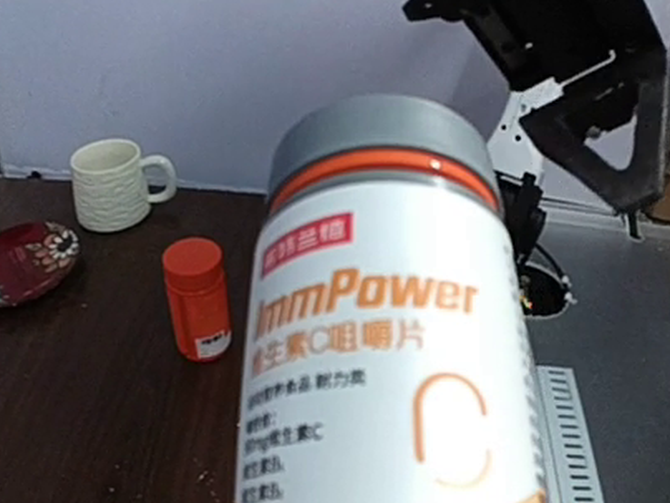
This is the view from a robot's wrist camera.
Any idea how wide the orange bottle at (194, 269) is? (in centimeters) Format: JSON
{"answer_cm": 5.0}
From where this photo was taken, how far away is the orange bottle at (194, 269)? (in centimeters) Format: JSON
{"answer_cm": 44.0}
Give the 3D distance separating the orange bottle at (194, 269) and the patterned mug at (110, 185). (in centimeters) Format: JSON
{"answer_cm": 25.7}
